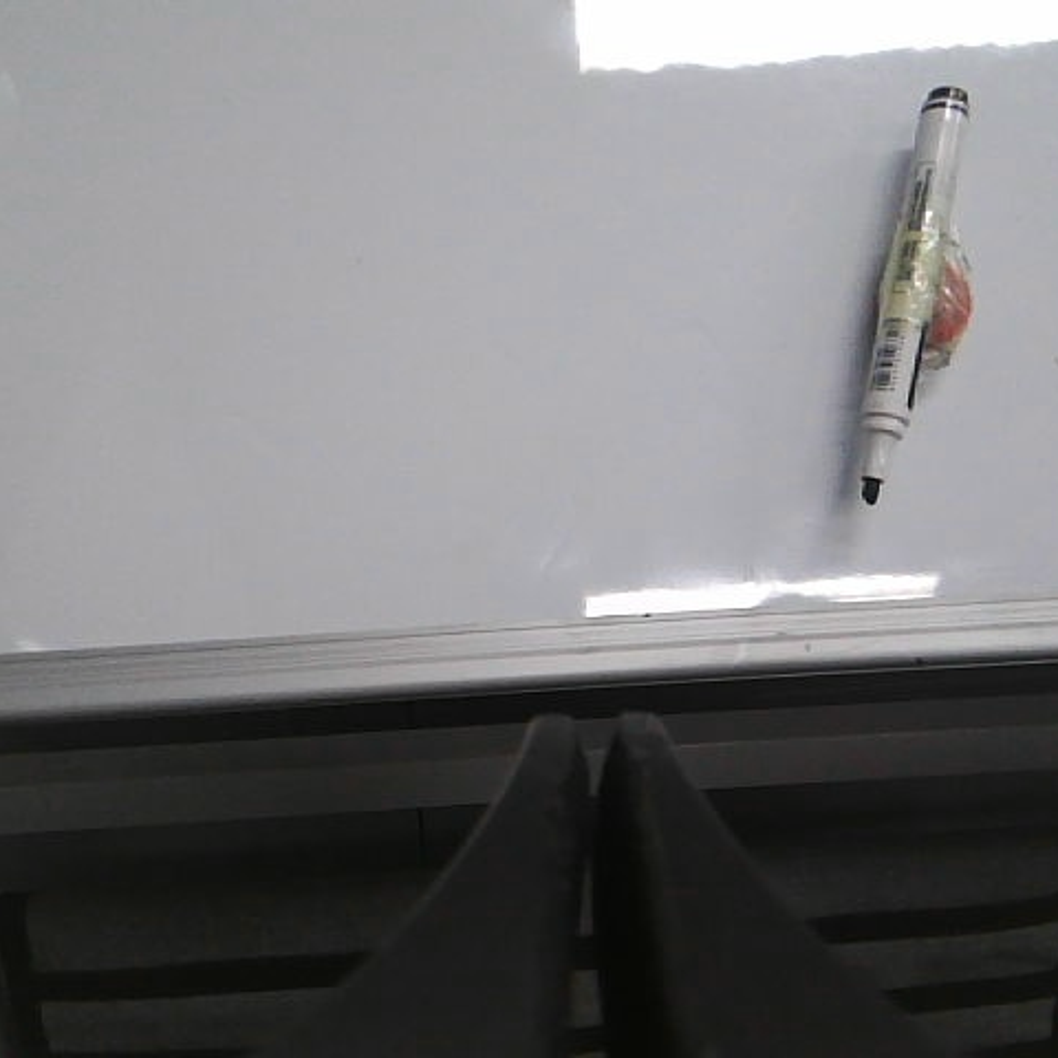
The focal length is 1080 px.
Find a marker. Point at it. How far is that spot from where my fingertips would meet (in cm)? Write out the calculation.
Where the fingertips would meet: pixel (590, 794), depth ~ 11.6 cm
Marker: pixel (924, 221), depth ~ 33.9 cm
Forward = object depth - fingertip depth = 33.9 - 11.6 = 22.3 cm
Right of the fingertips ~ 10.3 cm
Down from the fingertips ~ -11.5 cm
Total distance = sqrt(forward**2 + right**2 + down**2) = sqrt(22.3**2 + 10.3**2 + (-11.5)**2) = 27.1 cm
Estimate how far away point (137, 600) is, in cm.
32.1
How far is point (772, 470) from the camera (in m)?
0.340
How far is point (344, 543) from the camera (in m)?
0.328
